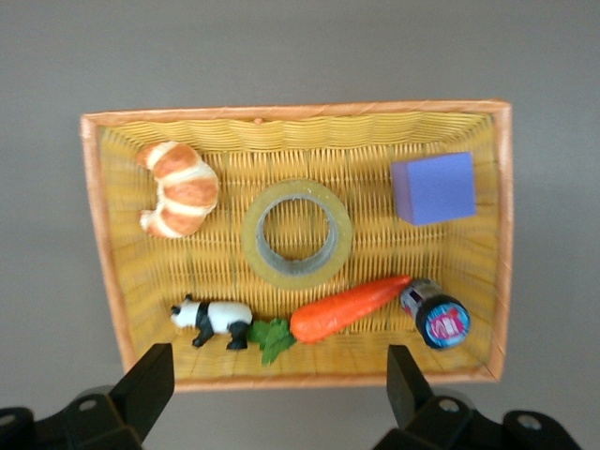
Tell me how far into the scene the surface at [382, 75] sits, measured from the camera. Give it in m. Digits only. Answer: 0.384
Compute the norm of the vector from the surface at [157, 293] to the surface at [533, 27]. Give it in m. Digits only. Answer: 0.496
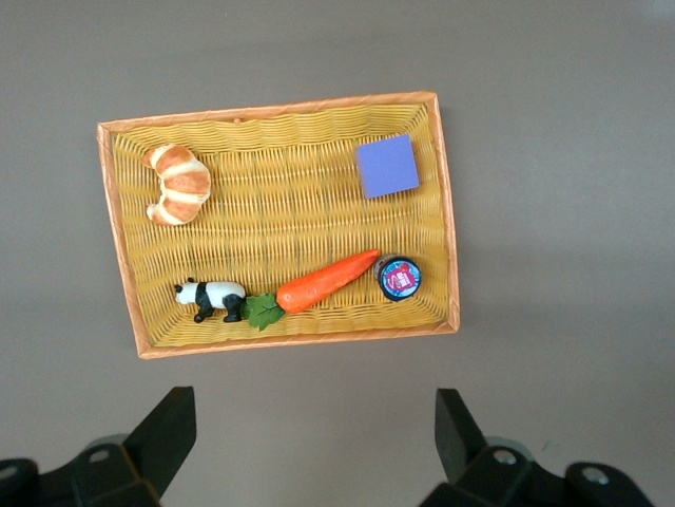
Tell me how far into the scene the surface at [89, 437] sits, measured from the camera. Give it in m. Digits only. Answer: 0.565
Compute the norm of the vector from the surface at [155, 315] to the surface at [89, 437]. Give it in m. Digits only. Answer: 0.217
